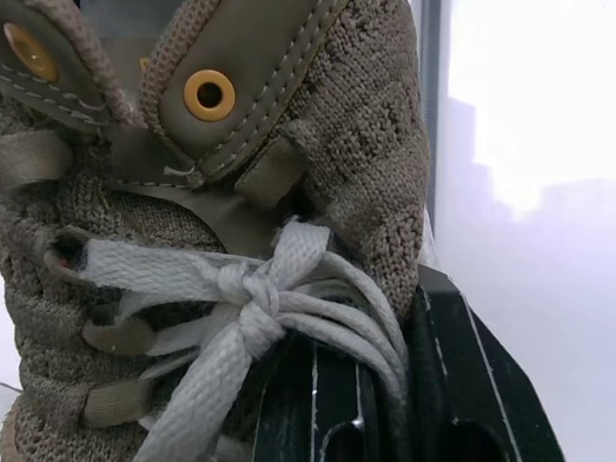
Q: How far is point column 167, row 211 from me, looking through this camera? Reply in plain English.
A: Around 8.5 centimetres.
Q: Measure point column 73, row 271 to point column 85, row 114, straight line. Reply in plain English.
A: Estimated: 2.6 centimetres.
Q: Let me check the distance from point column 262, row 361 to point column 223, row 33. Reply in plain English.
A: Somewhere around 5.3 centimetres.
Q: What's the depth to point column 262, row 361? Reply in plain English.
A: Point column 262, row 361 sits about 7.4 centimetres away.
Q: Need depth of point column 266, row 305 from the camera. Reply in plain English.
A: 7.1 centimetres, roughly.
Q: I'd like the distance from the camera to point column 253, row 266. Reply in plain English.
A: Close to 7.7 centimetres.
